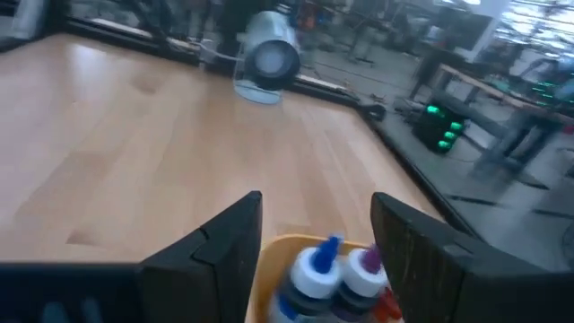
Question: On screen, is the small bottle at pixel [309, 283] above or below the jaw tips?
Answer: below

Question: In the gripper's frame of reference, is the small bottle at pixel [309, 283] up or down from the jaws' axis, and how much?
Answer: down 72 mm

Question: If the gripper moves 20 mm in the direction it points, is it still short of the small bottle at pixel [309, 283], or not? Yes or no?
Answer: yes

